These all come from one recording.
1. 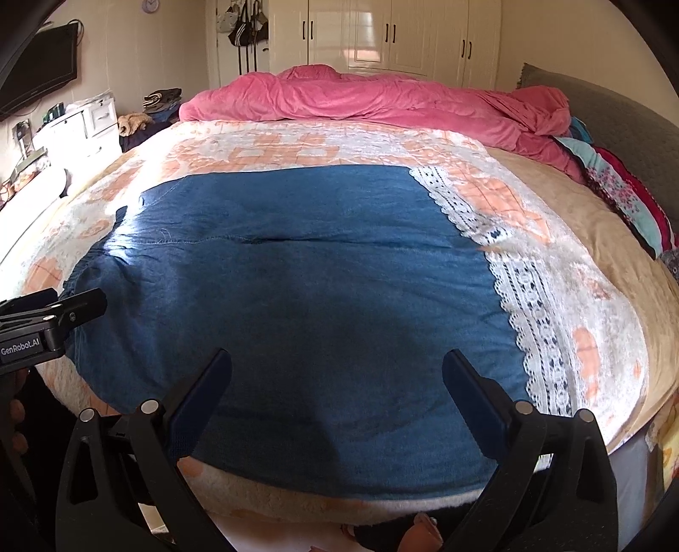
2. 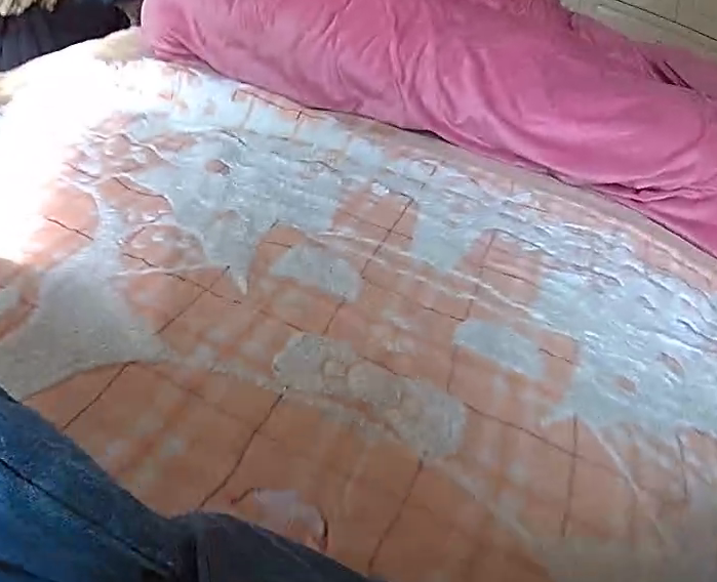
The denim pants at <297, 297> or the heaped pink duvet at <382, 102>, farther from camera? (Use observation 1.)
the heaped pink duvet
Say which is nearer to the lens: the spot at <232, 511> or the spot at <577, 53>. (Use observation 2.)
the spot at <232, 511>
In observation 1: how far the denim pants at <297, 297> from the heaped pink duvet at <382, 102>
30.4in
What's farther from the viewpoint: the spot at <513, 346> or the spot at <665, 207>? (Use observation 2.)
the spot at <665, 207>
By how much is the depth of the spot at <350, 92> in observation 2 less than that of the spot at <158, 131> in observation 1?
21.6in
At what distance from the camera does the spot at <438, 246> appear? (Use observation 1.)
9.4in
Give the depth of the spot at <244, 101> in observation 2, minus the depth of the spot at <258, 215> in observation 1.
14.5in
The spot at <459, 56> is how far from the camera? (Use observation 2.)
27.7in
